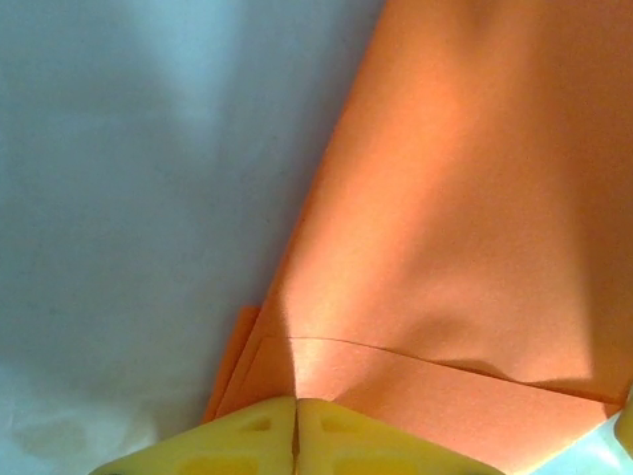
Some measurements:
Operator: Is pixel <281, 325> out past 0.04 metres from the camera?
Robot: yes
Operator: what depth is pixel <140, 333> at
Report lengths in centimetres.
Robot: Pixel <140, 333> sits about 8 centimetres away.
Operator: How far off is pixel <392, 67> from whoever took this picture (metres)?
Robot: That's 0.08 metres.
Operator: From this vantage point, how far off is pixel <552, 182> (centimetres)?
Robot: Pixel <552, 182> sits about 10 centimetres away.
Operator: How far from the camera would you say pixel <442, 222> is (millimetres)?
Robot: 93 millimetres or so.
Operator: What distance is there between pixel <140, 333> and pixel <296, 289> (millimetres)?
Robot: 26 millimetres or so.
